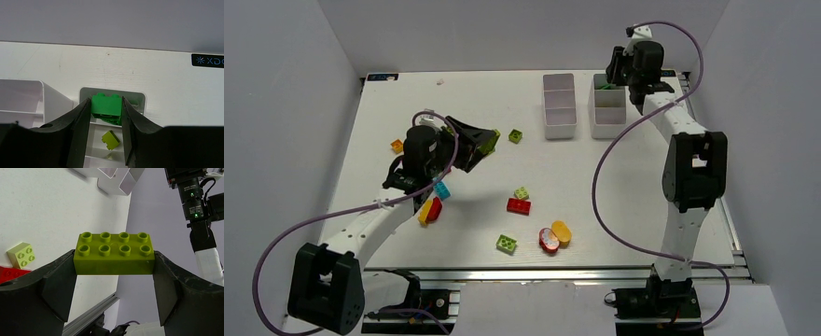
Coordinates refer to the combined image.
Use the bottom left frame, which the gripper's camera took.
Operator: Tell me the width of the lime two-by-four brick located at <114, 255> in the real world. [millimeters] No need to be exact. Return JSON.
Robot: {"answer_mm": 35}
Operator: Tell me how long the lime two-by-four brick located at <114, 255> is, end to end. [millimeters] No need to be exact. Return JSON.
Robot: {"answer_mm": 62}
